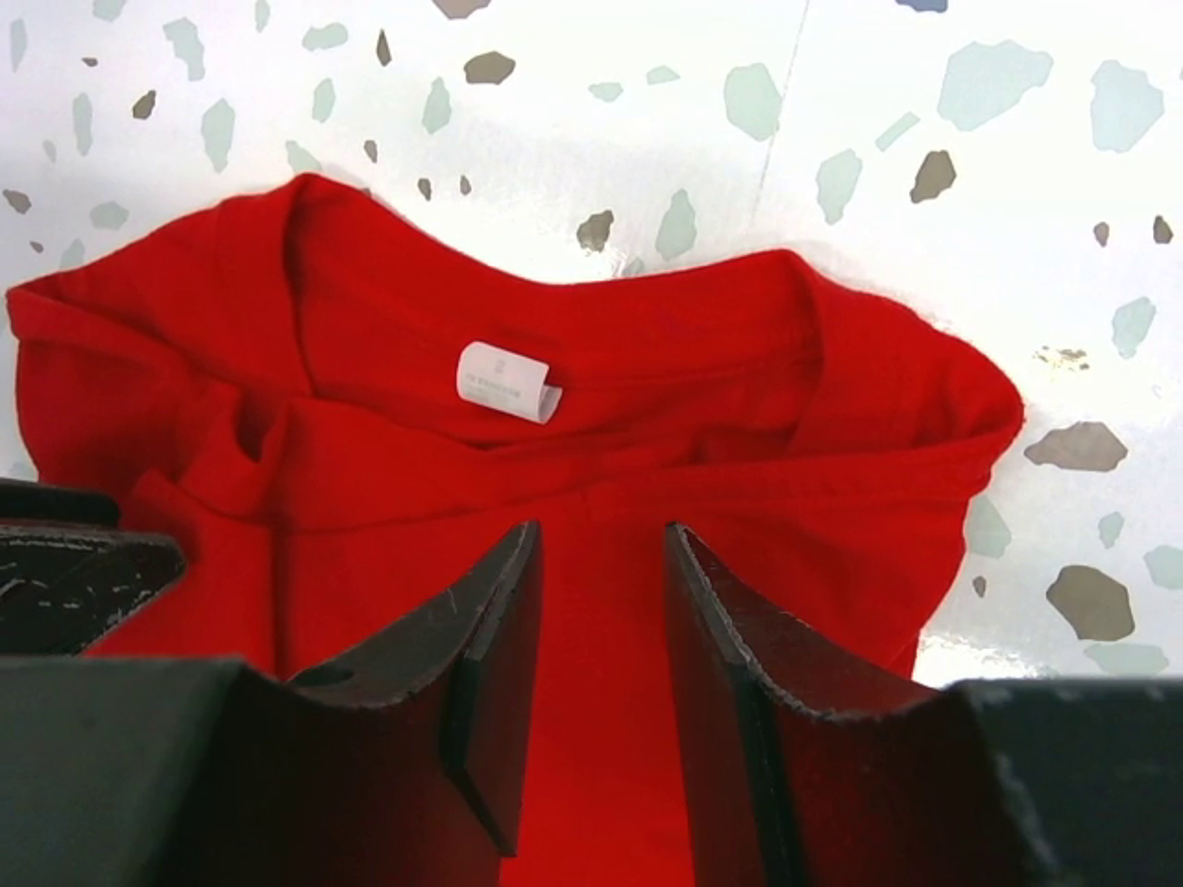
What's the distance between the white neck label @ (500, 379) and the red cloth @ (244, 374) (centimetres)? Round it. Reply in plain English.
It comes to 8 centimeters.

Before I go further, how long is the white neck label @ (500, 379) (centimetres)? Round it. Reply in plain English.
Looks like 3 centimeters.

